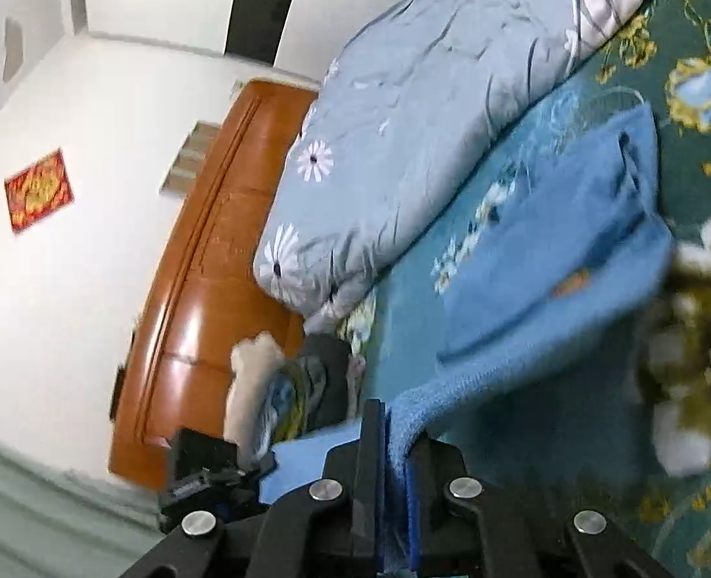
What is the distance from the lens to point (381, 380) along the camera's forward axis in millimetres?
753

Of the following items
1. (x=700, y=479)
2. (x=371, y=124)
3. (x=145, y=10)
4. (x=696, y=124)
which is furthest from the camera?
(x=145, y=10)

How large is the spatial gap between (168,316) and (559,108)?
4.059 feet

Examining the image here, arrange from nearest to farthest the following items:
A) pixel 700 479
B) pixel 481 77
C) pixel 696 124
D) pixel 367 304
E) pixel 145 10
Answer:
pixel 700 479
pixel 696 124
pixel 481 77
pixel 367 304
pixel 145 10

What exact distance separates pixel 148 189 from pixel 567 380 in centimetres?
168.3

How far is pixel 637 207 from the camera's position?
0.762 feet

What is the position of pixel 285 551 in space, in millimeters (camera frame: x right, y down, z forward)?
(-14, 47, 61)

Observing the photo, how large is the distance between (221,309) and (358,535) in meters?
1.26

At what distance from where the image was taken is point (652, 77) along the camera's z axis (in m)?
0.25

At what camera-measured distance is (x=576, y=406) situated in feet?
0.91

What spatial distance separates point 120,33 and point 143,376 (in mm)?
1911

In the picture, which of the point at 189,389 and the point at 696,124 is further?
the point at 189,389

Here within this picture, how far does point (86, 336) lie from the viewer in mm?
1260

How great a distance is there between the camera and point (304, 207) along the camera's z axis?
3.782 ft

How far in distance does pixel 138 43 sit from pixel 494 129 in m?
2.19

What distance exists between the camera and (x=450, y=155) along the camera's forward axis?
59.1cm

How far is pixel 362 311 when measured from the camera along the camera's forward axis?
1.01m

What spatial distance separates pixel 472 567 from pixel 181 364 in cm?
127.0

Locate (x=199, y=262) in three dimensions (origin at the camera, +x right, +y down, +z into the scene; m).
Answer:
(-0.535, -0.092, 1.315)

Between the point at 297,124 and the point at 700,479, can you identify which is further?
the point at 297,124

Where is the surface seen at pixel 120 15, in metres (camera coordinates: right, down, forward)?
(-1.315, -1.498, 1.555)

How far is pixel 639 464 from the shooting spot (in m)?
0.20

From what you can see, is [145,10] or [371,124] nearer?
[371,124]
